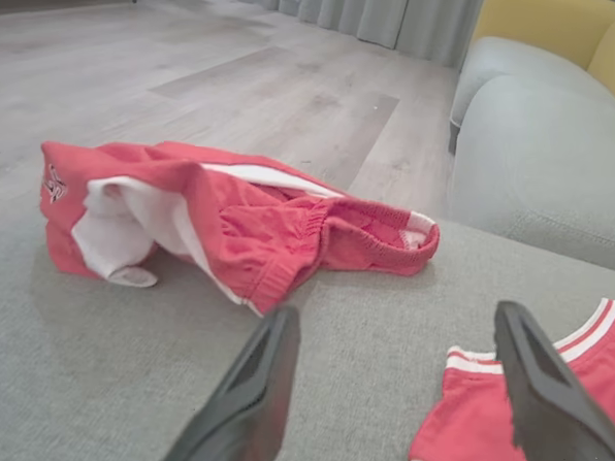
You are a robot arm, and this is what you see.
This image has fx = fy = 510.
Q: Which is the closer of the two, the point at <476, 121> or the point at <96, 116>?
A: point at <476, 121>
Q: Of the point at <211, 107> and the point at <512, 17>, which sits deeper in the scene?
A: point at <512, 17>
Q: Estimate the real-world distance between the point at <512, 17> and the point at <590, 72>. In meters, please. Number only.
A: 0.51
